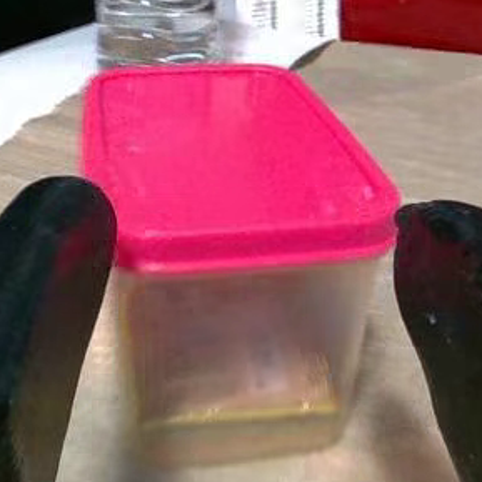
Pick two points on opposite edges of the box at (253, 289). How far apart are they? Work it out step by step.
Actual span: about 10.2 cm
Endpoints: (224, 64), (276, 456)
Apparent span = sqrt((276 - 224)^2 + (456 - 64)^2) = 395 px
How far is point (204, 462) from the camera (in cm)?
14.0
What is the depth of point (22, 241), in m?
0.07
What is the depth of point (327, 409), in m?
0.14
